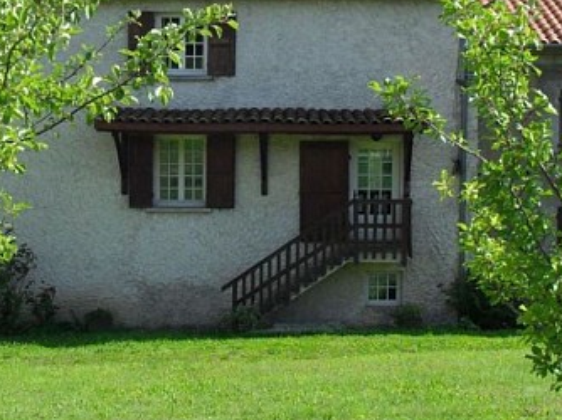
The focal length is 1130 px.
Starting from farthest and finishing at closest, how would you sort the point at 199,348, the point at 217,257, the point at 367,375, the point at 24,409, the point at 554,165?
the point at 217,257, the point at 199,348, the point at 367,375, the point at 24,409, the point at 554,165

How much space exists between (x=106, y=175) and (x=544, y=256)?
1778 cm

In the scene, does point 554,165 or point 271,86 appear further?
point 271,86

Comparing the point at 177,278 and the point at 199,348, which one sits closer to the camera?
the point at 199,348

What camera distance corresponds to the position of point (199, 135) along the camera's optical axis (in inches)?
902

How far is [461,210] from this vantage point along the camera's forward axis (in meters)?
22.7

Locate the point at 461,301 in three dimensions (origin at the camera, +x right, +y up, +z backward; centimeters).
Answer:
(355, -180, -2228)

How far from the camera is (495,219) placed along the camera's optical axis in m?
6.18

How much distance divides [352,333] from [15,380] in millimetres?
7856

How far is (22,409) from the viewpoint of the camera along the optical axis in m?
12.3

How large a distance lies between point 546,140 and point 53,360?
1361 centimetres

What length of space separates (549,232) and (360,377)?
9.24 metres

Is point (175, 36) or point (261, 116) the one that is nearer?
point (175, 36)

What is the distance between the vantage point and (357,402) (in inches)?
494

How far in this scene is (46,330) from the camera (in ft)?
72.8

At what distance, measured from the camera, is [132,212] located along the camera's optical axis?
2295 centimetres

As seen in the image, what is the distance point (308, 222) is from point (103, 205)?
13.8ft

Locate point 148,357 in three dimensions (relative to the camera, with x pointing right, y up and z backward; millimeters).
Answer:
(-2190, -2441, -18554)

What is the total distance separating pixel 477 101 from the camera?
6.30 m

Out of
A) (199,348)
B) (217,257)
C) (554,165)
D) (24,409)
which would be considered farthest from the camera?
(217,257)

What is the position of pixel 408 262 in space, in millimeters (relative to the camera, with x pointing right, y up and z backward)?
(2575, -1078, -22992)

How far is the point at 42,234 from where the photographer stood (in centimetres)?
2295

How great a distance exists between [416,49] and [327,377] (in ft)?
32.2
